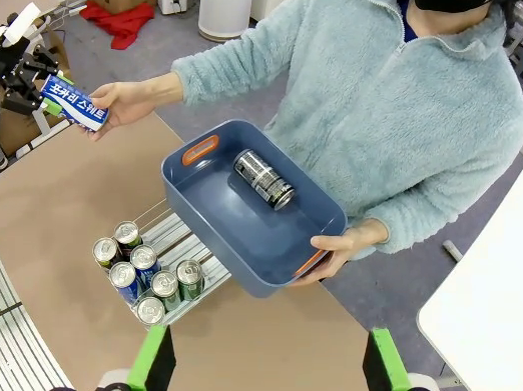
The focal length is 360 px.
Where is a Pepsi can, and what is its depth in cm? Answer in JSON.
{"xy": [144, 259], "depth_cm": 66.6}
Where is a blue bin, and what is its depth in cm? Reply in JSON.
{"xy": [259, 242], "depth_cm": 62.2}
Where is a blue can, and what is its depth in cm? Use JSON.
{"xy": [77, 107], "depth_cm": 51.6}
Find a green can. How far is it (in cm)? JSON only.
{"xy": [188, 269], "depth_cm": 67.3}
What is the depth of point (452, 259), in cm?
200.2
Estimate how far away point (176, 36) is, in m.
2.451
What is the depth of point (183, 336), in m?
0.751
